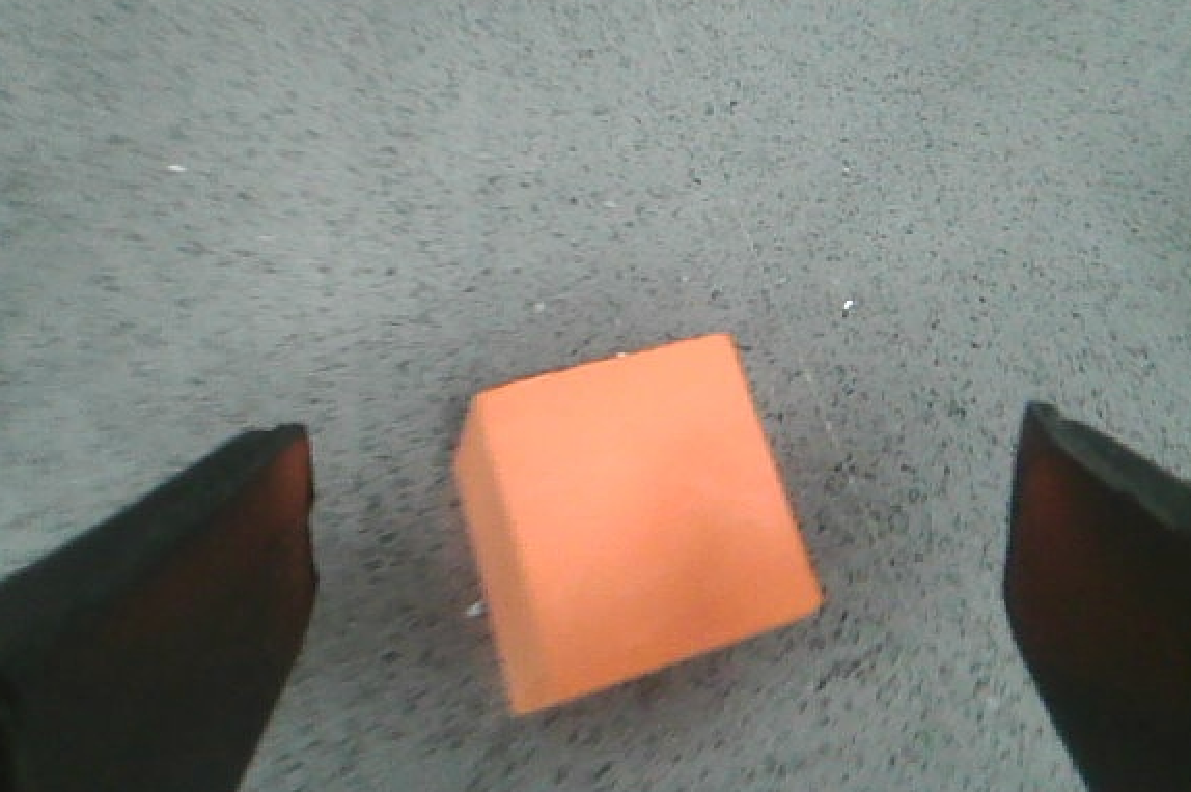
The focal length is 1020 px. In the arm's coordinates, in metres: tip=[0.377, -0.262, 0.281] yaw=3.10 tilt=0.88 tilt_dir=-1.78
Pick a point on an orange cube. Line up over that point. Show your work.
Orange cube: pixel (638, 538)
Spot straight below the gripper: (544, 654)
Error right in the picture: about 0.017 m
Error up in the picture: about 0.023 m
Picture right, in the arm's axes = (cos(yaw), sin(yaw)) = (cos(3.10), sin(3.10)) = (-0.999, 0.042)
Picture up, in the arm's axes = (-sin(yaw), cos(yaw)) = (-0.042, -0.999)
Move = error right * picture right + error up * picture up = 0.017 * (-0.999, 0.042) + 0.023 * (-0.042, -0.999) = (-0.018, -0.022) m
New position = tip + move = (0.377, -0.262) + (-0.018, -0.022) = (0.359, -0.284) m
Length of the move = sqrt((-0.018)^2 + (-0.022)^2) = 0.028 m
Lined up to begin with (within 0.02 m)? 0.028 >= 0.02, so no
